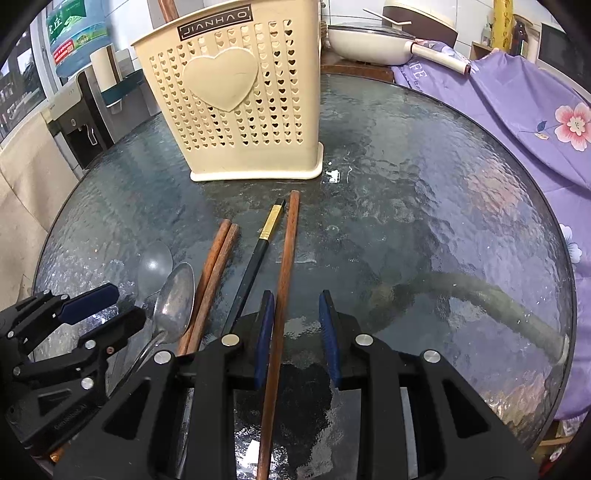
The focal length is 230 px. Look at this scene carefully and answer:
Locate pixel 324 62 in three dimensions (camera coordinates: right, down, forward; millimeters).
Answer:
(84, -514, 516)

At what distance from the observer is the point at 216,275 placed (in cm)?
14.0

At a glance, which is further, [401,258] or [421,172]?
[421,172]

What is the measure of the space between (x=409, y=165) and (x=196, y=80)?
0.207 meters

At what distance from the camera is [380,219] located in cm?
16.5

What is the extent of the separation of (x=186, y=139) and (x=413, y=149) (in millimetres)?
236

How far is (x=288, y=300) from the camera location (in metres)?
0.134

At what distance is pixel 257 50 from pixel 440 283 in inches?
7.61

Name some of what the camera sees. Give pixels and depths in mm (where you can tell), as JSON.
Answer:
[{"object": "single brown chopstick", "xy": [284, 266], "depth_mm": 143}, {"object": "metal spoon", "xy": [174, 299], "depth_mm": 119}, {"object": "black gold-banded chopstick", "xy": [259, 251], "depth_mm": 151}, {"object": "cream perforated utensil holder", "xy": [236, 100], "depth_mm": 138}, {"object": "white pan", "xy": [369, 41]}]

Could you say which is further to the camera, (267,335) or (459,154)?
(459,154)

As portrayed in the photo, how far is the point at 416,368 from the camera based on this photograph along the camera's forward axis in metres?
0.060

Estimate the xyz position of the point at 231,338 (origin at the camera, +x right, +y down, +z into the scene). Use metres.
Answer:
(-0.024, 0.039, 0.079)

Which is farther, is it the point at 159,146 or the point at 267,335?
the point at 159,146

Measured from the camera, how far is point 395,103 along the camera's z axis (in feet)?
1.013

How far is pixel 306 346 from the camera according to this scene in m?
0.116

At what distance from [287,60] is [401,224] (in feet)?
0.465

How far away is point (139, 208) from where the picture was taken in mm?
200

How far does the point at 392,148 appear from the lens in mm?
222
